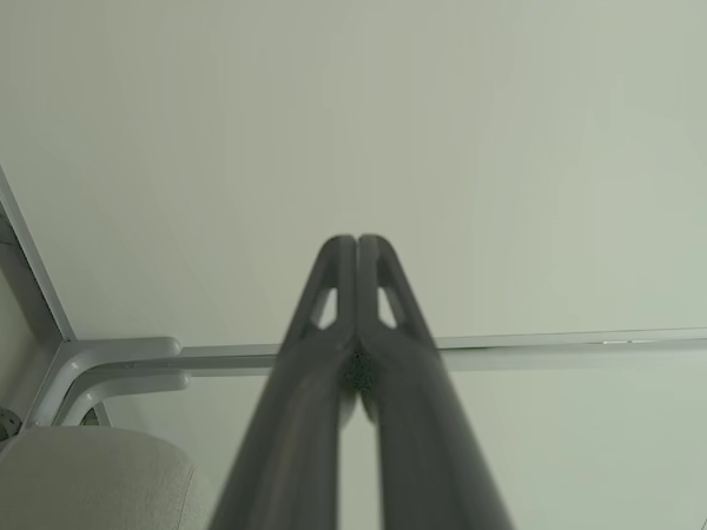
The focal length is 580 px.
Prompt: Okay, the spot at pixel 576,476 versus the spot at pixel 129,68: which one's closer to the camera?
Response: the spot at pixel 129,68

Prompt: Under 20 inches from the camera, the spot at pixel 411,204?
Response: no

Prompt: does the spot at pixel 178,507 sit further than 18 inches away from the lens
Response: yes

